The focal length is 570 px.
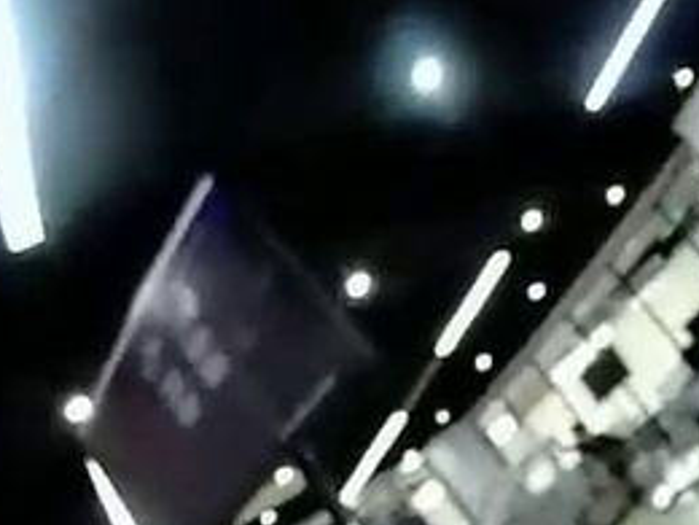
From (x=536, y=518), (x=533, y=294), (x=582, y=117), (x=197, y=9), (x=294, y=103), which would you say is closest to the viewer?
(x=197, y=9)

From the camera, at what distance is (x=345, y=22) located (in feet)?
8.454

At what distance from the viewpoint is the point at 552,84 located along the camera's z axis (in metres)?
3.676

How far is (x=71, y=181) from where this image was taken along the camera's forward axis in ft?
7.397

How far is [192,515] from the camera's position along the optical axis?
78.4 cm

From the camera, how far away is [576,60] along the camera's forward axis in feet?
11.741

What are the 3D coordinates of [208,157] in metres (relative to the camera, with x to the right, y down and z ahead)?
(-0.651, -0.518, 2.632)

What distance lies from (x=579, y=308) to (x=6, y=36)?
5.747 metres

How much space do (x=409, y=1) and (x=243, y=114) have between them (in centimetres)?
100.5

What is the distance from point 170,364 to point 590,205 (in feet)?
16.761

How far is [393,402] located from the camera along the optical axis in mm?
5790

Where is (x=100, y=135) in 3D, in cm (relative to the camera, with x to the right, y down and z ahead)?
(-101.9, -58.3, 222.1)

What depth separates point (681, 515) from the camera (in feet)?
12.011

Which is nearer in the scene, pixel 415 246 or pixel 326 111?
pixel 326 111

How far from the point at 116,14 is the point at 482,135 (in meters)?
2.479

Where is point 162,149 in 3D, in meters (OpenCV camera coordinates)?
(-0.819, -0.541, 2.455)

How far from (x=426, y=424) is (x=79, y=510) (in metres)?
3.906

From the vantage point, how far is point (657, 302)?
5268 mm

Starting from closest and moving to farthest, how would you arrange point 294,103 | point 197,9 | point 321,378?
point 321,378 → point 197,9 → point 294,103

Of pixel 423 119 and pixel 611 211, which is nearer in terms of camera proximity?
pixel 423 119

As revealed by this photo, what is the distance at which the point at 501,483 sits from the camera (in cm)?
546.4

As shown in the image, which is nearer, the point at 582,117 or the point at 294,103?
the point at 294,103

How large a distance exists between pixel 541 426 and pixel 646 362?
1.314 meters
